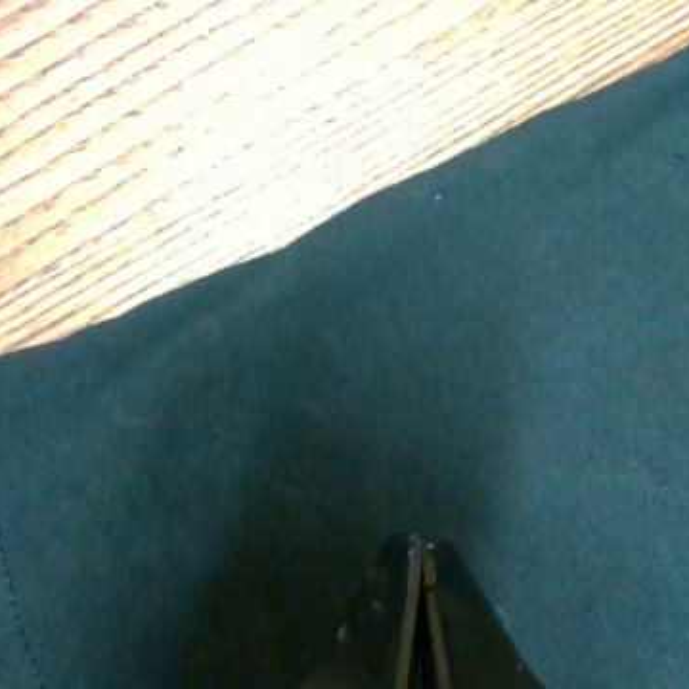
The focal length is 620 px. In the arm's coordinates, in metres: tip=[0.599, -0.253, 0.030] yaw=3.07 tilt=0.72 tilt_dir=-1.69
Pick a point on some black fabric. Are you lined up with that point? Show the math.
Black fabric: at (638, 360)
Going straight down, the gripper lands at: (413, 553)
Gap right in the picture: about 0.048 m
Gap up in the picture: about 0.041 m
Picture right, in the arm's axes = (cos(yaw), sin(yaw)) = (cos(3.07), sin(3.07)) = (-0.997, 0.072)
Picture up, in the arm's axes = (-sin(yaw), cos(yaw)) = (-0.072, -0.997)
Move = gap right * picture right + gap up * picture up = 0.048 * (-0.997, 0.072) + 0.041 * (-0.072, -0.997) = (-0.051, -0.037) m
Target = tip + move = (0.599, -0.253) + (-0.051, -0.037) = (0.548, -0.290) m
Length of the move = sqrt((-0.051)^2 + (-0.037)^2) = 0.063 m
Lined up (within 0.02 m)? 0.063 >= 0.02, so no
